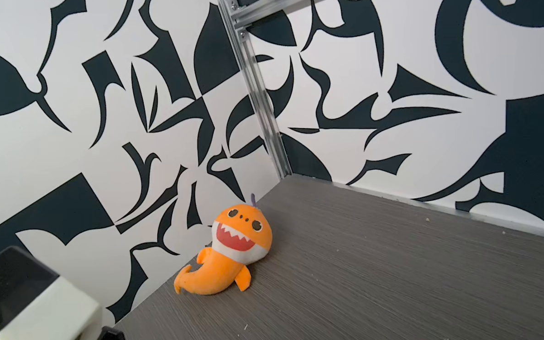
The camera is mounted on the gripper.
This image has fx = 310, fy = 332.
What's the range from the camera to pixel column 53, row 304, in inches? 3.7 inches.
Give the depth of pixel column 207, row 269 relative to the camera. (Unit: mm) 582 millimetres.
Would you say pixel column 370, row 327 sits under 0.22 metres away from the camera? No.
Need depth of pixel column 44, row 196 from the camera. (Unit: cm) 53.3 centimetres.
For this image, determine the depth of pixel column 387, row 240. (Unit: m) 0.593 metres.
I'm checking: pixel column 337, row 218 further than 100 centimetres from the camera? No.
